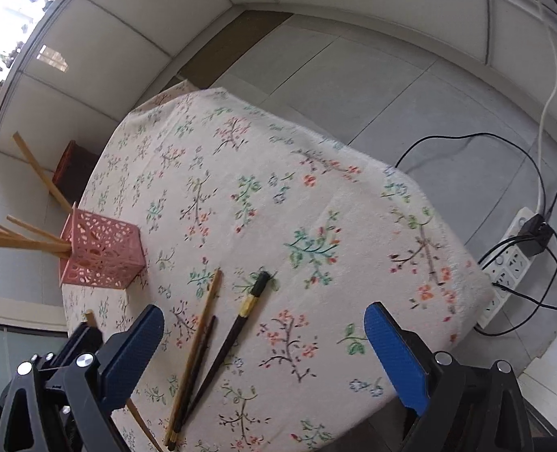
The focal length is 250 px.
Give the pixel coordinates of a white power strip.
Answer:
(512, 254)

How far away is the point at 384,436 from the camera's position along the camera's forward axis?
0.296 m

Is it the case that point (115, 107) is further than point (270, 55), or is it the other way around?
point (115, 107)

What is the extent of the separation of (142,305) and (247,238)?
17.2 centimetres

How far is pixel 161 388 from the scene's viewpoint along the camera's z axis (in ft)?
0.707

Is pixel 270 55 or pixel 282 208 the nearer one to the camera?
pixel 282 208

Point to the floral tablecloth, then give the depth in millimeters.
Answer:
(309,197), 191 millimeters

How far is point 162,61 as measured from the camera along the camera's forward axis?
882mm

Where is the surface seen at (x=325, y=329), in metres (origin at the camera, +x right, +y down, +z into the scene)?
(0.033, 0.071, 0.160)

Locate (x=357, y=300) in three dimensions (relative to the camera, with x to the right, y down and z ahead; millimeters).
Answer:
(53, 49, 155)

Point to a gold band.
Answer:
[247,307]

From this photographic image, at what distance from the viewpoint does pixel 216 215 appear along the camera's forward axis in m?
0.235

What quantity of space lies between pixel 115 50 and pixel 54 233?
807mm

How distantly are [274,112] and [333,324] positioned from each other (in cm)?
56.6

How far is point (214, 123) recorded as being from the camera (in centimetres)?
27.6

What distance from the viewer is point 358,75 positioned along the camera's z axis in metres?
0.506

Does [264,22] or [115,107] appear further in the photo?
[115,107]

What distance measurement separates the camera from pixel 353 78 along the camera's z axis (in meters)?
0.510

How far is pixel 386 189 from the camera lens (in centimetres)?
18.4

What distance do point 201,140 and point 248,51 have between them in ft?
2.335
